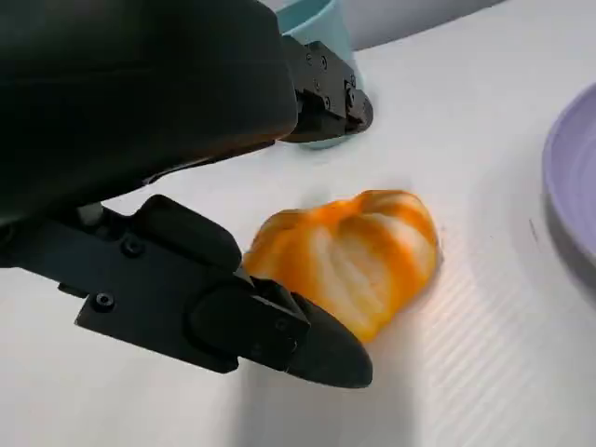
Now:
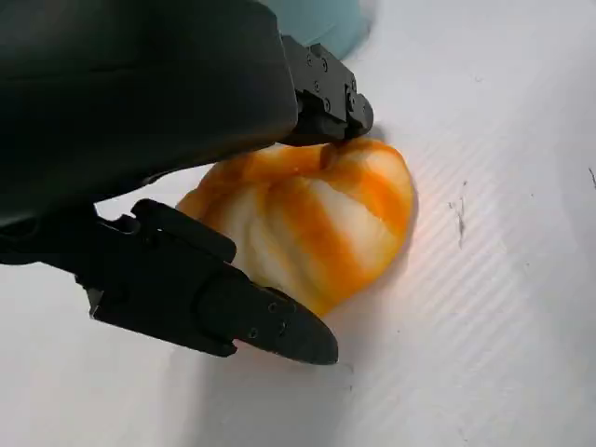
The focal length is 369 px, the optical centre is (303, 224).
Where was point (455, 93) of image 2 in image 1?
[426, 166]
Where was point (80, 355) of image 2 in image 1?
[114, 369]
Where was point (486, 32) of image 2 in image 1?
[447, 125]
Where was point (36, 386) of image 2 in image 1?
[69, 399]
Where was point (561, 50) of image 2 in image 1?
[497, 140]
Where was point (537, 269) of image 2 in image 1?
[484, 283]
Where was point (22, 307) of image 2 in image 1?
[51, 335]
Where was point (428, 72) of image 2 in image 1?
[407, 150]
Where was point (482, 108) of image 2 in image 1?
[445, 177]
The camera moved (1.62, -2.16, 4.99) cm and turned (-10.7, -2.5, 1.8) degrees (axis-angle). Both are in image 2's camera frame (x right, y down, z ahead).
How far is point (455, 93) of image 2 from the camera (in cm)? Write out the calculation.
Match in image 1: (426, 166)
Lens distortion: small
Corrected for the turn = (426, 166) rotated by (10.7, 2.5, -1.8) degrees = (448, 86)
Shift in x = 448 - 455 = -7 px, too small to triangulate
Depth ≈ 17.2 cm
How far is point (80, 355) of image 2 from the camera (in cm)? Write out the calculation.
Match in image 1: (114, 369)
Lens distortion: small
Corrected for the turn = (114, 369) rotated by (10.7, 2.5, -1.8) degrees = (147, 297)
Shift in x = 147 - 80 = 67 px
Pixels from centre = 147 - 303 = -156 px
Depth = (focal length × move right - pixels from centre × move ahead) / shift = (369 × 1.62 - (-156) × 4.99) / 67 = (597.78 - (-778.44)) / 67 = 1376.22 / 67 = 20.5 cm
